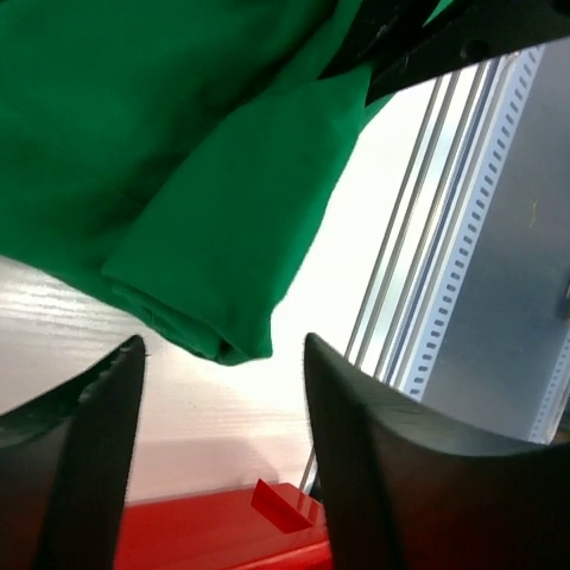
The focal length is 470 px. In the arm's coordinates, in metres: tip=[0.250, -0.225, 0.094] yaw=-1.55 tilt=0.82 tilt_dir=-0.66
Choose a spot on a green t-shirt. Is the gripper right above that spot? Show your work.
Green t-shirt: pixel (135, 154)
Spot straight below the gripper: (165, 313)
Error right in the image: about 0.011 m, after correcting for the viewing angle (in raw pixels, the point is left of the landing spot)
Error up in the image: about 0.059 m
Image right, in the arm's axes = (cos(yaw), sin(yaw)) = (cos(-1.55), sin(-1.55)) = (0.021, -1.000)
Image up, in the arm's axes = (-sin(yaw), cos(yaw)) = (1.000, 0.021)
Move = error right * image right + error up * image up = 0.011 * (0.021, -1.000) + 0.059 * (1.000, 0.021) = (0.059, -0.010) m
New position = tip + move = (0.250, -0.225) + (0.059, -0.010) = (0.309, -0.235) m
Distance to move = sqrt(0.059^2 + (-0.010)^2) = 0.060 m
Lined up (within 0.02 m)? 0.060 >= 0.02, so no
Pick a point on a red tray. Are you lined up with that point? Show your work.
Red tray: pixel (219, 534)
Spot straight below the gripper: (165, 313)
Error right in the image: about 0.034 m
Error up in the image: about -0.138 m
Image right, in the arm's axes = (cos(yaw), sin(yaw)) = (cos(-1.55), sin(-1.55)) = (0.021, -1.000)
Image up, in the arm's axes = (-sin(yaw), cos(yaw)) = (1.000, 0.021)
Move = error right * image right + error up * image up = 0.034 * (0.021, -1.000) + (-0.138) * (1.000, 0.021) = (-0.137, -0.037) m
New position = tip + move = (0.250, -0.225) + (-0.137, -0.037) = (0.113, -0.262) m
Distance to move = sqrt((-0.137)^2 + (-0.037)^2) = 0.142 m
Lined up (within 0.02 m)? 0.142 >= 0.02, so no
